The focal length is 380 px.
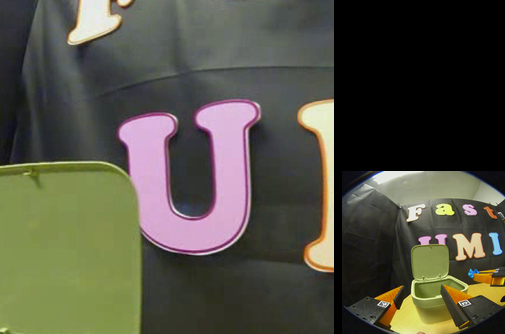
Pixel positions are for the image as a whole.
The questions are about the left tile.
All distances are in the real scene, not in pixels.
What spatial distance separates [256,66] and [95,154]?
0.407 m

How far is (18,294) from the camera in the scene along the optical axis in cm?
29.7

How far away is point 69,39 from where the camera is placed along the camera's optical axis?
0.925m

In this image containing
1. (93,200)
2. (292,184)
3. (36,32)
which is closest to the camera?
(93,200)

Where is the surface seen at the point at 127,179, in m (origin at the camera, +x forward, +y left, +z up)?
(0.307, 0.033, -0.012)

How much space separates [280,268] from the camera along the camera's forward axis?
1.867ft

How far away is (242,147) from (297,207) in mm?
150

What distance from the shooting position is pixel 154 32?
78.8cm

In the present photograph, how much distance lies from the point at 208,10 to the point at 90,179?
0.604 m

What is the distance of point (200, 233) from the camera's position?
2.137ft

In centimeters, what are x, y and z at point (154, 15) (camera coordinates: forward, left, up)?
(79.7, 1.6, 40.9)

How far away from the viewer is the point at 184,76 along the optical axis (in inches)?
28.60

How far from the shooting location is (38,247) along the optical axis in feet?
0.988

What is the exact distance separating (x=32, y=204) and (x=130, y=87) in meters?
0.547

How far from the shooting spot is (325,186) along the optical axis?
1.852ft

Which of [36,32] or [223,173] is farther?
[36,32]

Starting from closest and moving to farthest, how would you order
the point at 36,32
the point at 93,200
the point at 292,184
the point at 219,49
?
the point at 93,200 < the point at 292,184 < the point at 219,49 < the point at 36,32

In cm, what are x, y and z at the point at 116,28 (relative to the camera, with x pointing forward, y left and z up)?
(85.0, 10.9, 39.9)

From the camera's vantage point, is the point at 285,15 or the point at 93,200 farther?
the point at 285,15

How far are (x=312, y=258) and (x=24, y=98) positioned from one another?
866 millimetres

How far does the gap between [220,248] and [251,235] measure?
0.208 ft

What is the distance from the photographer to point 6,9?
3.074 feet
